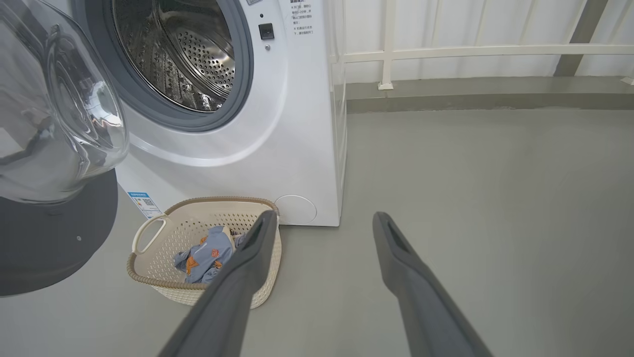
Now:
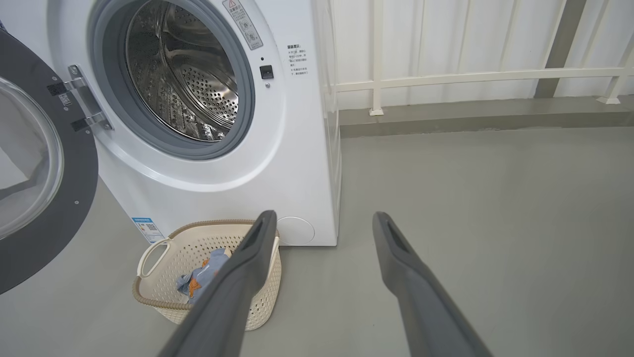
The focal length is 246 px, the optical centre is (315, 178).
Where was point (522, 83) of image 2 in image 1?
[543, 59]
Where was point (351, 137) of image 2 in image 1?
[358, 112]
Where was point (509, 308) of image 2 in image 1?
[518, 296]
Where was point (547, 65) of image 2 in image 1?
[571, 40]
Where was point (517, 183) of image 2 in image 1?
[532, 166]
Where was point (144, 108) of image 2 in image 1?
[134, 75]
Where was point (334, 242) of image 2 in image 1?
[336, 222]
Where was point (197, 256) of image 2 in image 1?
[195, 232]
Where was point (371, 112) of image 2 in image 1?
[380, 86]
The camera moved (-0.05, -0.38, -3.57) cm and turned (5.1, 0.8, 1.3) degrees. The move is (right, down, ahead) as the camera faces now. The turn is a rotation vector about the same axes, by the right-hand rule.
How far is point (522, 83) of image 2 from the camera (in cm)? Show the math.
Match in image 1: (543, 59)
Lens distortion: too large to triangulate
Estimated depth ≈ 115.3 cm
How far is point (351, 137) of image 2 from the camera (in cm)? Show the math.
Match in image 1: (358, 112)
Lens distortion: small
Corrected for the turn = (358, 112) rotated by (-5.1, -0.8, -1.3) degrees = (352, 134)
Parallax in y = 134 − 137 = -3 px, too small to triangulate
Estimated depth ≈ 119.3 cm
